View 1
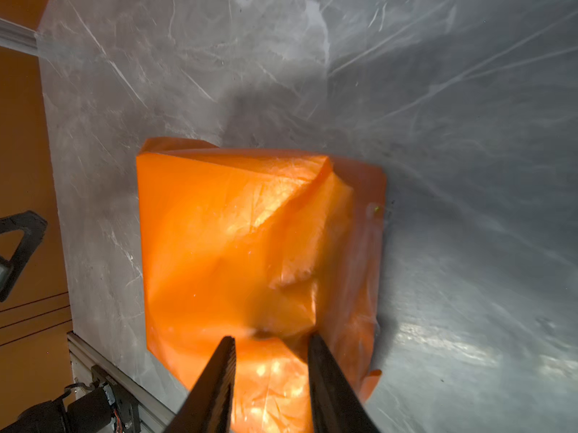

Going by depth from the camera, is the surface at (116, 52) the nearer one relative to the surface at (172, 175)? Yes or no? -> no
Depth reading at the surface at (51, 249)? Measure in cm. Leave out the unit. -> 57.9
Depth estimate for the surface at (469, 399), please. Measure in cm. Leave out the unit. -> 14.0
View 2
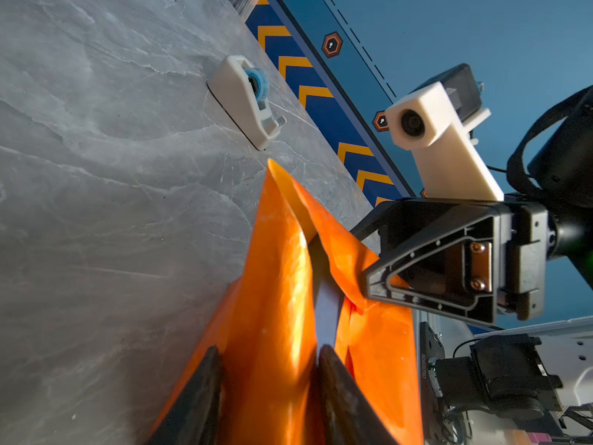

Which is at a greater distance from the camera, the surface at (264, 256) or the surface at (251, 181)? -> surface at (251, 181)
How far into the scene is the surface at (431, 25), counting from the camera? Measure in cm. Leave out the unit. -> 51.1
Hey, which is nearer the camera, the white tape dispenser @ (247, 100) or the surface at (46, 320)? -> surface at (46, 320)
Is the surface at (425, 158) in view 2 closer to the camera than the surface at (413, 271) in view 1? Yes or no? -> no
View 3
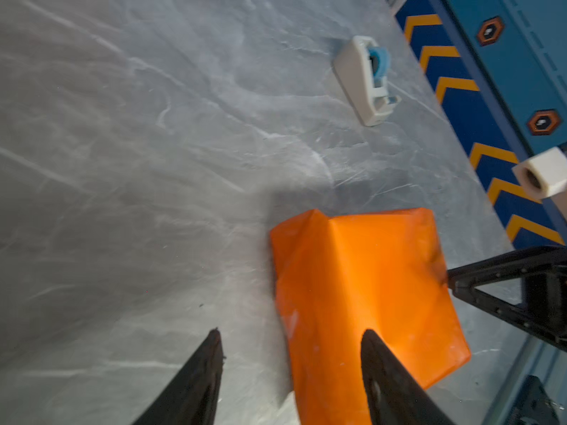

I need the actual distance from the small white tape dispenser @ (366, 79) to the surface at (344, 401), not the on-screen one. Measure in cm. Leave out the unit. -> 35.9
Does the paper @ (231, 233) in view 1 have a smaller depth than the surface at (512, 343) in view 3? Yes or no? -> yes
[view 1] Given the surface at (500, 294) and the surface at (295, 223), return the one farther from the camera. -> surface at (500, 294)
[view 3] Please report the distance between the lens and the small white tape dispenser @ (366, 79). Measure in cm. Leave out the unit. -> 34.0
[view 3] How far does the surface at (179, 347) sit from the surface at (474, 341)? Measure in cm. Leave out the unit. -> 38.5
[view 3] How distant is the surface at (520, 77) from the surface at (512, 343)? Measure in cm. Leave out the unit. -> 45.0
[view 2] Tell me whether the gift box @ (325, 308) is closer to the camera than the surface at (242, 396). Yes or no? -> no
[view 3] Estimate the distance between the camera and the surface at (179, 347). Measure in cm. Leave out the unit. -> 19.2
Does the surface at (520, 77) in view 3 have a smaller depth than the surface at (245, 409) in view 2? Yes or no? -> no
